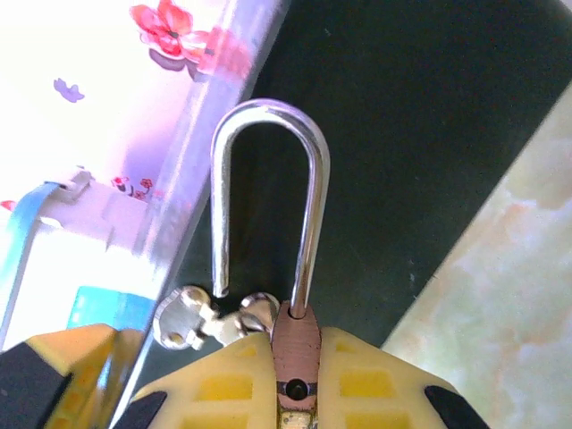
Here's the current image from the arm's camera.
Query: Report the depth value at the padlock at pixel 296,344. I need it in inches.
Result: 3.3 in
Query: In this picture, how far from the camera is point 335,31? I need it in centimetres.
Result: 7.8 cm
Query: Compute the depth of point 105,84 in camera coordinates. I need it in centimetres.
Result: 49.2 cm
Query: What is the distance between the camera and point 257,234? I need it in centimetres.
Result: 9.6 cm
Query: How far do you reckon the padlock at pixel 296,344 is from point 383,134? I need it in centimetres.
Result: 5.9 cm
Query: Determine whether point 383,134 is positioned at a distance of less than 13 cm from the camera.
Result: yep
